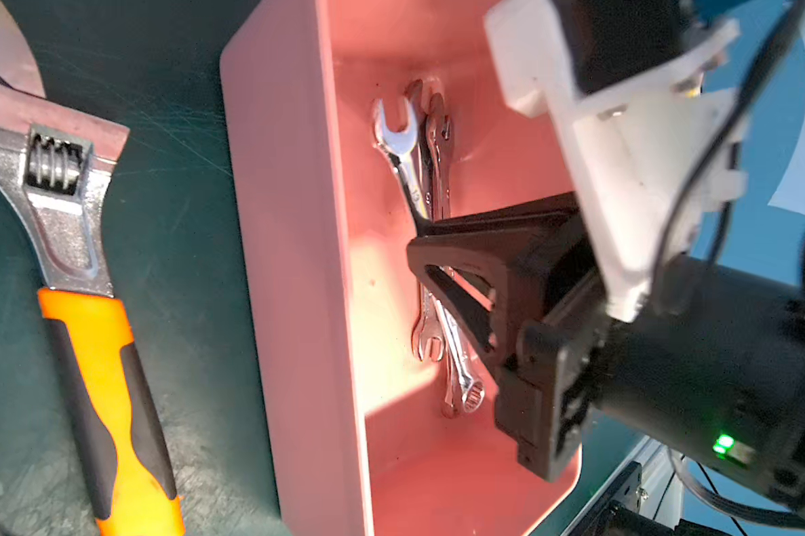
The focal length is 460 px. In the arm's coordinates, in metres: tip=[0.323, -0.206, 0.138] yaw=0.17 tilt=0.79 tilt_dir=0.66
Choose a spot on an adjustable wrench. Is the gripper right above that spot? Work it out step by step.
Adjustable wrench: pixel (45, 150)
Spot straight below the gripper: (180, 368)
Gap right in the picture ≈ -0.039 m
Gap up in the picture ≈ 0.079 m
Picture right, in the arm's axes = (cos(yaw), sin(yaw)) = (cos(0.17), sin(0.17)) = (0.986, 0.169)
Picture up, in the arm's axes = (-sin(yaw), cos(yaw)) = (-0.169, 0.986)
Move = gap right × picture right + gap up × picture up = -0.039 × (0.986, 0.169) + 0.079 × (-0.169, 0.986) = (-0.052, 0.071) m
Target = tip + move = (0.323, -0.206) + (-0.052, 0.071) = (0.271, -0.135) m
Length of the move = √((-0.052)² + 0.071²) = 0.088 m
Lined up (within 0.02 m)? 0.088 ≥ 0.02, so no
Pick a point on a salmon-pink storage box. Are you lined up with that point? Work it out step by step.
Salmon-pink storage box: pixel (411, 499)
Spot straight below the gripper: (180, 368)
Gap right in the picture ≈ 0.107 m
Gap up in the picture ≈ -0.086 m
Picture right, in the arm's axes = (cos(yaw), sin(yaw)) = (cos(0.17), sin(0.17)) = (0.986, 0.169)
Picture up, in the arm's axes = (-sin(yaw), cos(yaw)) = (-0.169, 0.986)
Move = gap right × picture right + gap up × picture up = 0.107 × (0.986, 0.169) + (-0.086) × (-0.169, 0.986) = (0.120, -0.067) m
Target = tip + move = (0.323, -0.206) + (0.120, -0.067) = (0.443, -0.273) m
Length of the move = √(0.120² + (-0.067)²) = 0.137 m
Lined up (within 0.02 m)? 0.137 ≥ 0.02, so no
